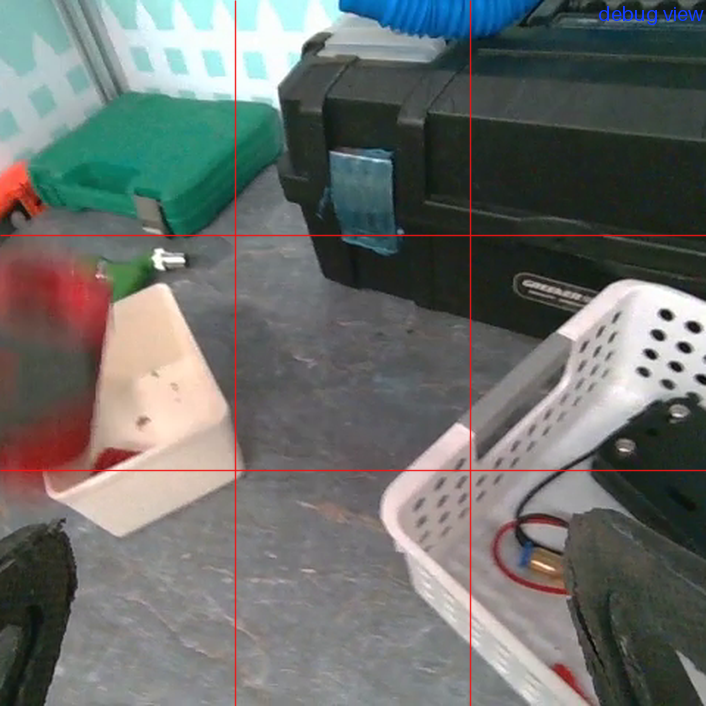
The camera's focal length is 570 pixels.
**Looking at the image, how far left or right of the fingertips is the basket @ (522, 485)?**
Maybe 12.7 centimeters right.

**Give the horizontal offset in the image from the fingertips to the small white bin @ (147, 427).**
For the small white bin @ (147, 427): 11.6 centimeters left.

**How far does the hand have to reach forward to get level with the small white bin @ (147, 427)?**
Looks like 27.6 centimeters.

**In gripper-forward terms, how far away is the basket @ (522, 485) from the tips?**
Approx. 19.3 centimeters.

